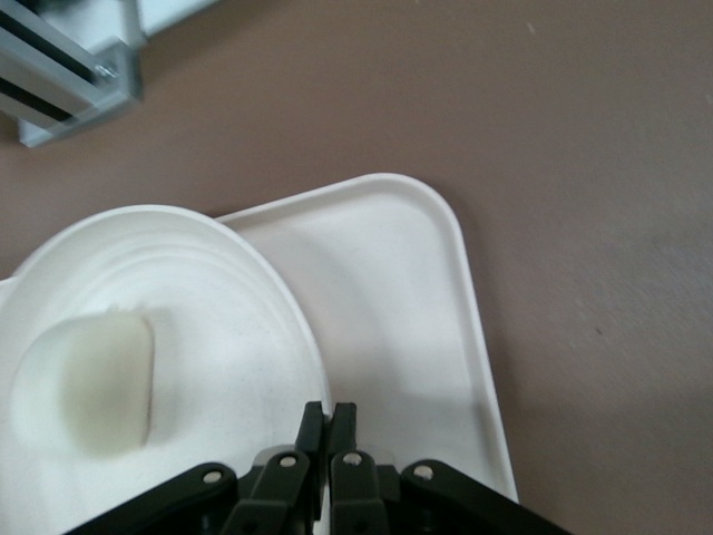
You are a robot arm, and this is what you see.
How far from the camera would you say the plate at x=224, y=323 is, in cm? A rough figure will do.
19 centimetres
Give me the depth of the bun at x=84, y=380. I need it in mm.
171 millimetres
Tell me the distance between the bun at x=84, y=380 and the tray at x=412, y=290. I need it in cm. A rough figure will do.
14 centimetres
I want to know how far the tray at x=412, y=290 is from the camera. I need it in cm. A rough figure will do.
17 centimetres
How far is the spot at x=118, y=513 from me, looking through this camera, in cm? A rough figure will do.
10 centimetres
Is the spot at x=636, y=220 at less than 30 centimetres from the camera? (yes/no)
yes
